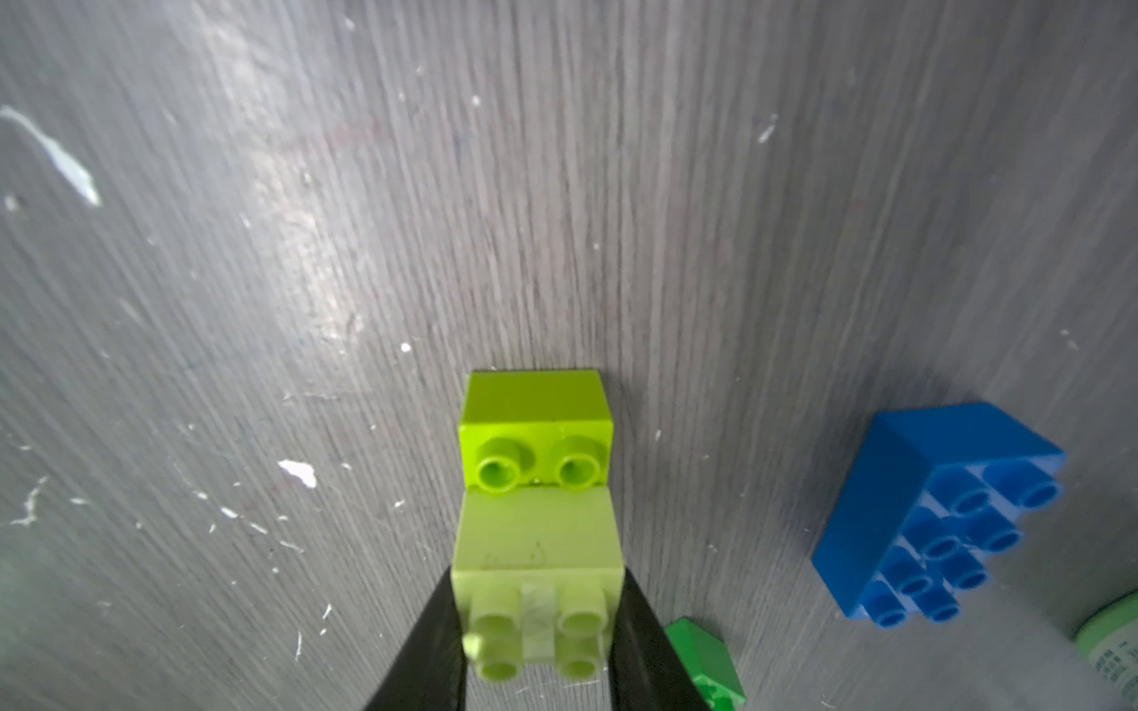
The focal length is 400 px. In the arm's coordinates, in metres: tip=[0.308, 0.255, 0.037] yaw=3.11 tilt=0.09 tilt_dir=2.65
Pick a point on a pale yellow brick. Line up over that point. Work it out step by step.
Pale yellow brick: at (535, 544)
Going straight down, the gripper lands at: (553, 585)
Offset right in the picture ≈ -0.004 m
Offset up in the picture ≈ 0.026 m
Picture right, in the arm's axes = (cos(yaw), sin(yaw)) = (cos(3.11), sin(3.11)) = (-1.000, 0.032)
Picture up, in the arm's axes = (-sin(yaw), cos(yaw)) = (-0.032, -1.000)
Move = offset right × picture right + offset up × picture up = -0.004 × (-1.000, 0.032) + 0.026 × (-0.032, -1.000) = (0.003, -0.026) m
New position = tip + move = (0.308, 0.255) + (0.003, -0.026) = (0.311, 0.229) m
Distance to move = √(0.003² + (-0.026)²) = 0.026 m
Lined up before the move (within 0.02 m)? 0.026 ≥ 0.02, so no
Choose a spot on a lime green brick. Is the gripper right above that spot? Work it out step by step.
Lime green brick: at (535, 409)
Going straight down, the gripper lands at: (553, 585)
Offset right in the picture ≈ -0.003 m
Offset up in the picture ≈ 0.042 m
Picture right, in the arm's axes = (cos(yaw), sin(yaw)) = (cos(3.11), sin(3.11)) = (-1.000, 0.032)
Picture up, in the arm's axes = (-sin(yaw), cos(yaw)) = (-0.032, -1.000)
Move = offset right × picture right + offset up × picture up = -0.003 × (-1.000, 0.032) + 0.042 × (-0.032, -1.000) = (0.002, -0.042) m
New position = tip + move = (0.308, 0.255) + (0.002, -0.042) = (0.310, 0.213) m
Distance to move = √(0.002² + (-0.042)²) = 0.042 m
Lined up (within 0.02 m)? 0.042 ≥ 0.02, so no
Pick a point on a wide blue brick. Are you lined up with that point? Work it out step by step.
Wide blue brick: at (937, 509)
Going straight down, the gripper lands at: (553, 585)
Offset right in the picture ≈ 0.098 m
Offset up in the picture ≈ 0.011 m
Picture right, in the arm's axes = (cos(yaw), sin(yaw)) = (cos(3.11), sin(3.11)) = (-1.000, 0.032)
Picture up, in the arm's axes = (-sin(yaw), cos(yaw)) = (-0.032, -1.000)
Move = offset right × picture right + offset up × picture up = 0.098 × (-1.000, 0.032) + 0.011 × (-0.032, -1.000) = (-0.098, -0.008) m
New position = tip + move = (0.308, 0.255) + (-0.098, -0.008) = (0.210, 0.247) m
Distance to move = √((-0.098)² + (-0.008)²) = 0.098 m
Lined up (within 0.02 m)? 0.098 ≥ 0.02, so no
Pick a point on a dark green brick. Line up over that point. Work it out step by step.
Dark green brick: at (703, 669)
Going straight down, the gripper lands at: (553, 585)
Offset right in the picture ≈ 0.055 m
Offset up in the picture ≈ -0.067 m
Picture right, in the arm's axes = (cos(yaw), sin(yaw)) = (cos(3.11), sin(3.11)) = (-1.000, 0.032)
Picture up, in the arm's axes = (-sin(yaw), cos(yaw)) = (-0.032, -1.000)
Move = offset right × picture right + offset up × picture up = 0.055 × (-1.000, 0.032) + (-0.067) × (-0.032, -1.000) = (-0.053, 0.069) m
New position = tip + move = (0.308, 0.255) + (-0.053, 0.069) = (0.255, 0.324) m
Distance to move = √((-0.053)² + 0.069²) = 0.087 m
Lined up before the move (within 0.02 m)? 0.087 ≥ 0.02, so no
